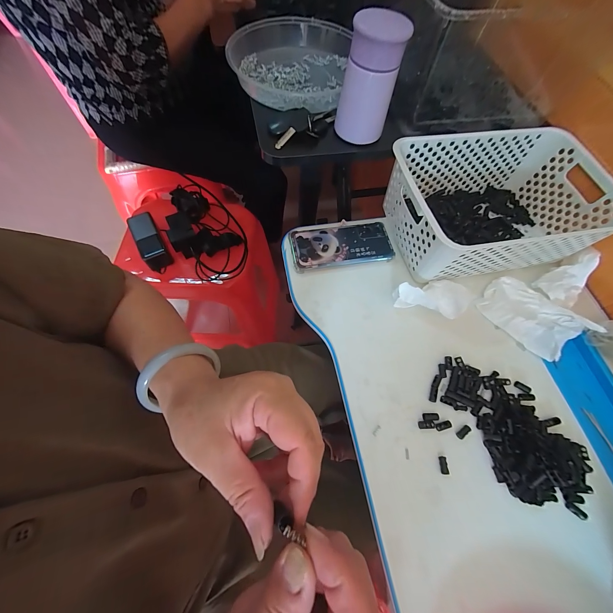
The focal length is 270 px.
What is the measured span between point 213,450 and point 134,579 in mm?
148

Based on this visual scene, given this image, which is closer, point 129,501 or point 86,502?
point 86,502

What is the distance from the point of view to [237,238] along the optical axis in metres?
0.648

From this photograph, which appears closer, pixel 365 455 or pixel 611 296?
pixel 365 455

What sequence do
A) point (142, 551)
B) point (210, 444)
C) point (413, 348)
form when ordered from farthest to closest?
1. point (413, 348)
2. point (142, 551)
3. point (210, 444)

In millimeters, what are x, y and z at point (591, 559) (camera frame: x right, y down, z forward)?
(313, 278, 292)

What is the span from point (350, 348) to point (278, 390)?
225 mm

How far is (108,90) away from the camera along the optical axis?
22.88 inches

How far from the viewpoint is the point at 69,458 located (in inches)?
7.24

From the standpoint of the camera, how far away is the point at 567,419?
355 mm

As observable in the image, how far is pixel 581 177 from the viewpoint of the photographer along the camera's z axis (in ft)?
1.454

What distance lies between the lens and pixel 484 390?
0.360 metres

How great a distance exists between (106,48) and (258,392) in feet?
2.183

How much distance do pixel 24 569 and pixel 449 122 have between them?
0.659 metres

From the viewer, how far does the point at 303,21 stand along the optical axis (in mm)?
512

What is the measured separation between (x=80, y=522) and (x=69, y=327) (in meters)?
0.153

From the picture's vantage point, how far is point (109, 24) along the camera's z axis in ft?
1.480

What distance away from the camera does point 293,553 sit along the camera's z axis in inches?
4.90

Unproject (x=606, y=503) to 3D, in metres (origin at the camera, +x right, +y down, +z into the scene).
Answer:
(0.356, 0.234, 0.316)

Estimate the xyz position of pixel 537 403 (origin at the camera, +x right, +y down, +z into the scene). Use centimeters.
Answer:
(31.3, 13.1, 36.1)

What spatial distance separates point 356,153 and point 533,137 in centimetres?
32.3

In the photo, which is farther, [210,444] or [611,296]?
[611,296]

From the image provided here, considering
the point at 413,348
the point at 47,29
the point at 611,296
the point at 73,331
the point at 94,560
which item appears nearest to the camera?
the point at 94,560
